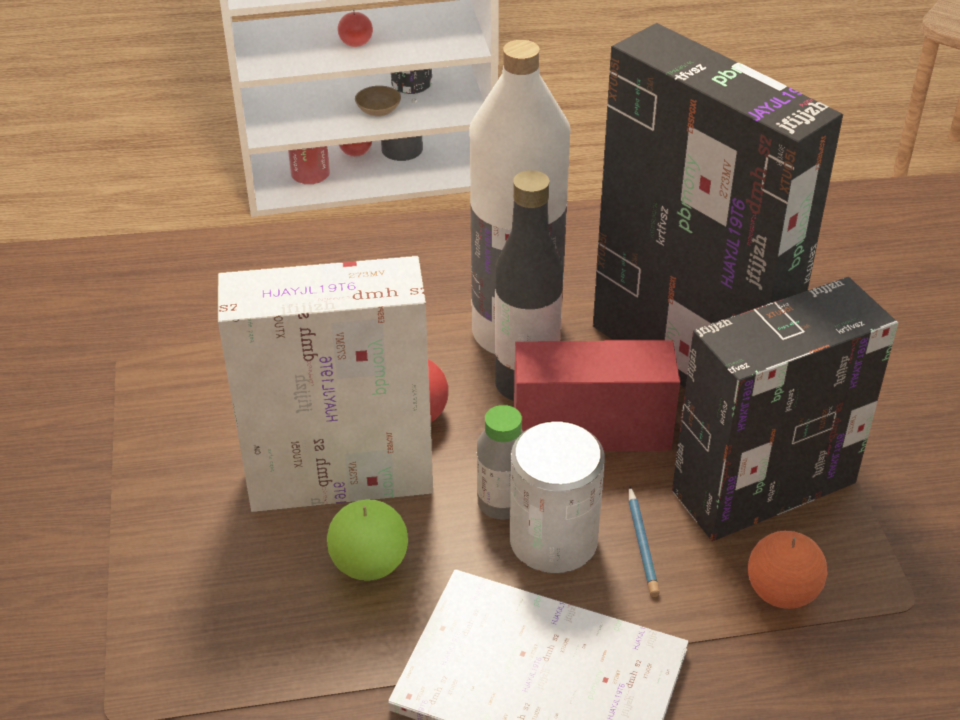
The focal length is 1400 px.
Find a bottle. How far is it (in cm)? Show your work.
Position in the image: (526, 279)
Edge pixels: (495, 285), (562, 285)
Size in the image = 562 - 495 = 67 px
Physical size ≈ 5.8 cm
Distance from the camera = focal length · physical size / size in the image = 1400 · 5.8 / 67 = 121.2 cm
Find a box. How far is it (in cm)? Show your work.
Position in the image: (329, 381)
Edge pixels: (231, 392), (428, 375)
Size in the image = √((428 - 231)² + (392 - 375)²) = 198 px
Physical size ≈ 15.7 cm
Distance from the camera = focal length · physical size / size in the image = 1400 · 15.7 / 198 = 111.0 cm
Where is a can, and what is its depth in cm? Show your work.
Position in the image: (555, 497)
Edge pixels: (555, 573), (558, 423)
Size in the image = √((558 - 555)² + (573 - 423)²) = 150 px
Physical size ≈ 12.5 cm
Distance from the camera = focal length · physical size / size in the image = 1400 · 12.5 / 150 = 116.7 cm
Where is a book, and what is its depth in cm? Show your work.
Position in the image: (533, 661)
Edge pixels: (420, 639), (664, 714)
Size in the image = √((664 - 420)² + (714 - 639)²) = 255 px
Physical size ≈ 19.6 cm
Distance from the camera = focal length · physical size / size in the image = 1400 · 19.6 / 255 = 107.6 cm
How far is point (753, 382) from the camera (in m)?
1.061
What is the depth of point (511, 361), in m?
1.272
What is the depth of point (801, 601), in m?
1.101
